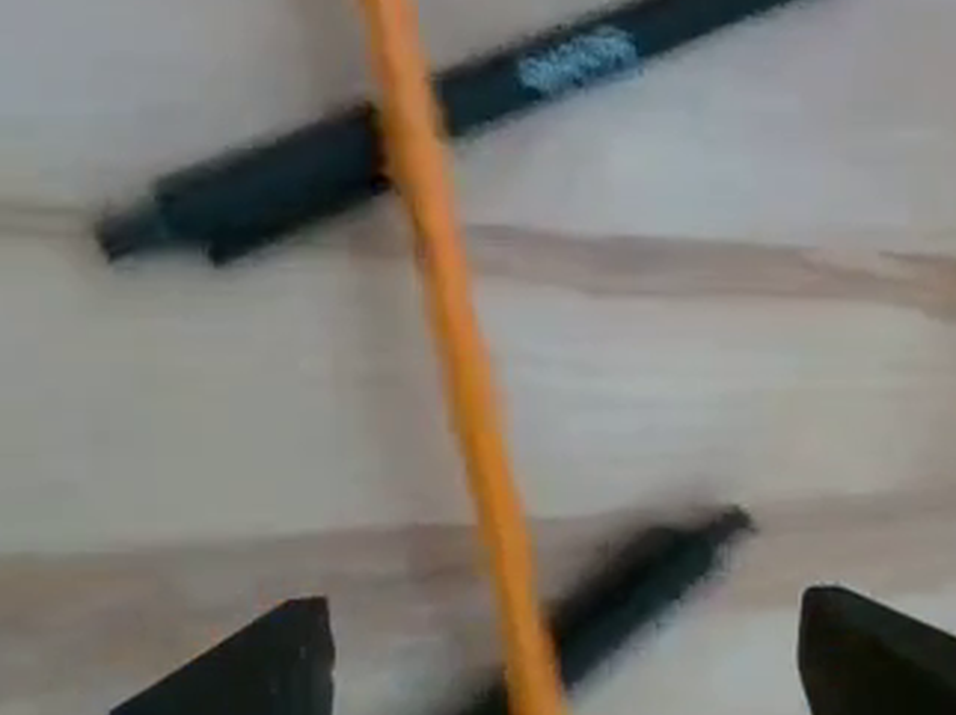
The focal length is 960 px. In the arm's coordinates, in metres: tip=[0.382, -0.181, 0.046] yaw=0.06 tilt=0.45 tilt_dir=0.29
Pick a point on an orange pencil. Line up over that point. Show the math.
Orange pencil: at (461, 402)
Spot straight below the gripper: (411, 509)
Gap right in the image: about 0.004 m
Gap up in the image: about 0.018 m
Image right, in the arm's axes = (cos(yaw), sin(yaw)) = (cos(0.06), sin(0.06)) = (0.998, 0.060)
Image up, in the arm's axes = (-sin(yaw), cos(yaw)) = (-0.060, 0.998)
Move = gap right * image right + gap up * image up = 0.004 * (0.998, 0.060) + 0.018 * (-0.060, 0.998) = (0.003, 0.018) m
New position = tip + move = (0.382, -0.181) + (0.003, 0.018) = (0.385, -0.163) m
Distance to move = sqrt(0.003^2 + 0.018^2) = 0.018 m
Lined up before moving (within 0.02 m)? 0.018 < 0.02, so yes
